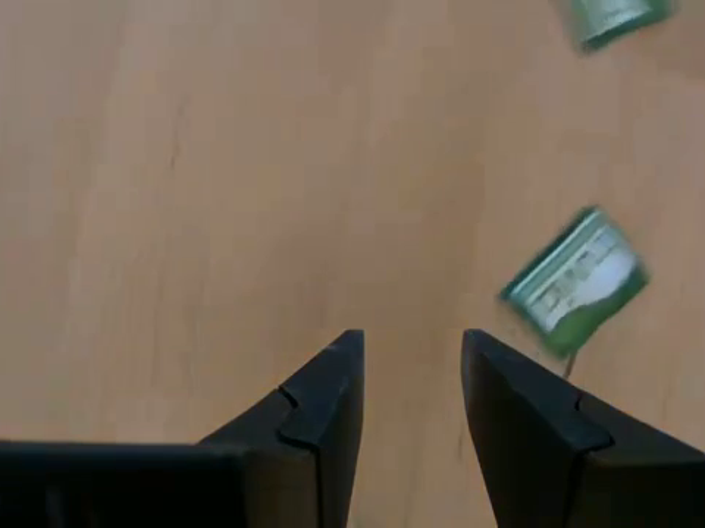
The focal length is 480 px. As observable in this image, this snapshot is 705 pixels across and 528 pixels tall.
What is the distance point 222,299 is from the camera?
17.8 centimetres

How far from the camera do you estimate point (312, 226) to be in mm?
181

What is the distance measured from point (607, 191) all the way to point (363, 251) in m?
0.103

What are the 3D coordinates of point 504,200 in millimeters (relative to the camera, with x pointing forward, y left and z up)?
(188, -60, 25)

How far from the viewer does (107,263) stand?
174mm

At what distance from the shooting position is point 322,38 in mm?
179

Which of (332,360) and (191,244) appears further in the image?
(191,244)

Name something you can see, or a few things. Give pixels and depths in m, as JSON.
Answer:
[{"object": "packet", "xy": [575, 282], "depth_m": 0.191}]

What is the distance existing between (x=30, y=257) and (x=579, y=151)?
8.40 inches

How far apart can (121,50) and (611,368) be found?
0.227 m

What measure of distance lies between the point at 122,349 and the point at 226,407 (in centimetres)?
4.4

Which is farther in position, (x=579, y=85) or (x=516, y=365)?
(x=579, y=85)

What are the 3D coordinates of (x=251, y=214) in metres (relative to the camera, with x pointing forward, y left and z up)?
(0.179, 0.038, 0.018)

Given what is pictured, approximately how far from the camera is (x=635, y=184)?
0.193 metres

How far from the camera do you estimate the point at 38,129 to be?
6.71 inches

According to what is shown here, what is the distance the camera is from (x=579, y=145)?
0.190m

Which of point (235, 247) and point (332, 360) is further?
point (235, 247)

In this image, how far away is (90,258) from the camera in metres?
0.173
